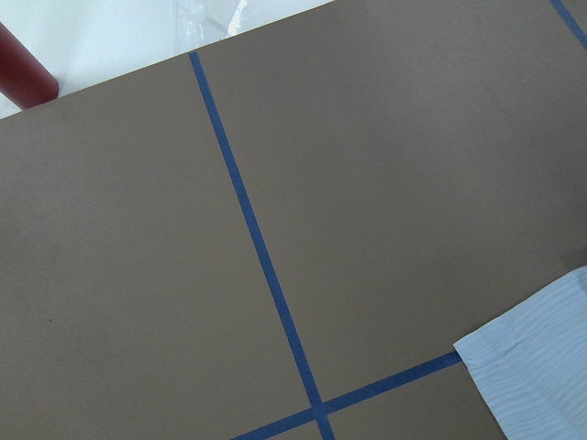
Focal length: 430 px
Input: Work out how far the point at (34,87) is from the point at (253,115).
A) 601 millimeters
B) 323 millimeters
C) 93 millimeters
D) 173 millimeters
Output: B
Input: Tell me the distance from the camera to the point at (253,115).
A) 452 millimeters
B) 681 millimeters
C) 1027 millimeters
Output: A
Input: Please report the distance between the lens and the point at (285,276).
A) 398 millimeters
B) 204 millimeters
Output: A
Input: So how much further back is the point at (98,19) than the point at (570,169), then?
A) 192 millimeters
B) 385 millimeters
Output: A
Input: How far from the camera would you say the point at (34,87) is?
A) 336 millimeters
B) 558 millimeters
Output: B
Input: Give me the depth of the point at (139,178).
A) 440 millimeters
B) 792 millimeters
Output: A
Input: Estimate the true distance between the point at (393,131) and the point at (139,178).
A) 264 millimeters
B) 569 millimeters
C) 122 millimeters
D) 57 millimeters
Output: A
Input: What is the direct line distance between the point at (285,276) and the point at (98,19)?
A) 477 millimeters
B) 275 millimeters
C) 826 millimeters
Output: A
